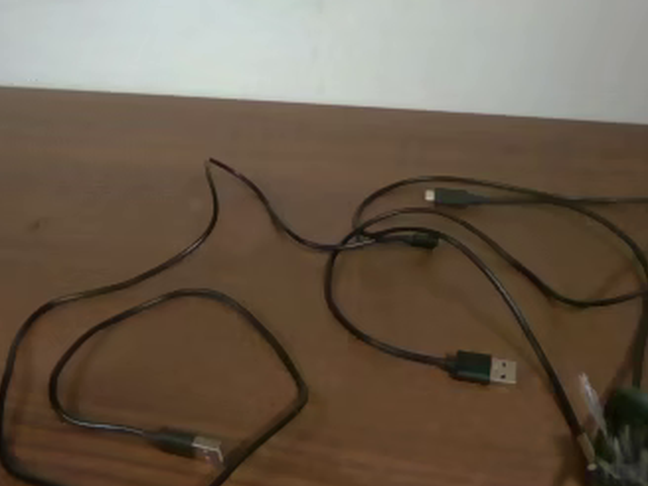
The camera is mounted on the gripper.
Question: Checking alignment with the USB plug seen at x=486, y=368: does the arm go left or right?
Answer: right

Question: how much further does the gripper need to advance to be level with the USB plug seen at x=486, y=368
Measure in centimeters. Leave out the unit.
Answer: 18.5

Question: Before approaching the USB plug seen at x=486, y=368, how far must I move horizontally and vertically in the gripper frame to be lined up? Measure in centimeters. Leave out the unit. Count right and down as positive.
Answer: [9.7, 15.3]

